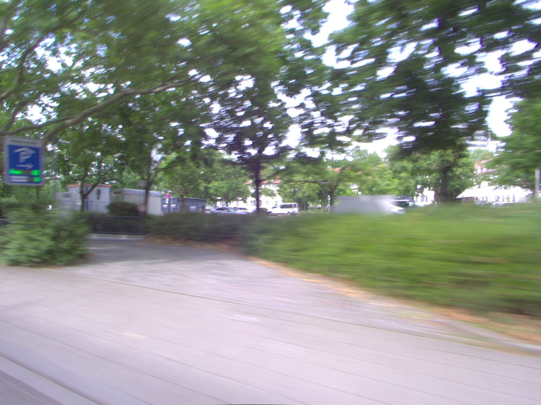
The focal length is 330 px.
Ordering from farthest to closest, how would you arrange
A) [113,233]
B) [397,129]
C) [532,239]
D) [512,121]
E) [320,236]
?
[512,121], [113,233], [397,129], [320,236], [532,239]

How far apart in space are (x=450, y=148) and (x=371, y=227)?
294 inches

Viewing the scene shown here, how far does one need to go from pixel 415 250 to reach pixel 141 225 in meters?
15.5

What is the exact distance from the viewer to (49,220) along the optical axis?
9.05m

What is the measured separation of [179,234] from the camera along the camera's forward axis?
44.2 ft

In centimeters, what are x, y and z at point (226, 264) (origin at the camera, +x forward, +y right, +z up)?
(844, -115, -152)

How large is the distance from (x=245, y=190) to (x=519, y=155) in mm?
27954

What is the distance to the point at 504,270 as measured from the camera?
399 cm

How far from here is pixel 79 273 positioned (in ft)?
23.4

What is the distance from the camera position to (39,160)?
11144mm

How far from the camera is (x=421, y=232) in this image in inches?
206

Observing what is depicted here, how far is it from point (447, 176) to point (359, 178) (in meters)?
14.4

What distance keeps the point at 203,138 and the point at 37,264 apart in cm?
1092

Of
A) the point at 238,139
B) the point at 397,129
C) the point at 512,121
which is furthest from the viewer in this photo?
the point at 512,121

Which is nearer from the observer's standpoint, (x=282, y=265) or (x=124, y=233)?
(x=282, y=265)

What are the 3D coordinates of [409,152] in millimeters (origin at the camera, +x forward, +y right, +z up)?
(12440, 5041, 1752)

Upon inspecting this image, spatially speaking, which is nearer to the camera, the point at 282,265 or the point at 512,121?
the point at 282,265

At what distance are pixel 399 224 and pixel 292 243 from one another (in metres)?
2.49

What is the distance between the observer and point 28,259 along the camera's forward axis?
771 centimetres

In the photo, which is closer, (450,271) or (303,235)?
(450,271)

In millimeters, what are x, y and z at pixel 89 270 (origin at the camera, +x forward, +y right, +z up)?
(7402, -4177, -1519)

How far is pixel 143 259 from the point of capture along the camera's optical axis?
9.37 m

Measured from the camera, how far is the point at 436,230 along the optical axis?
4.83 m
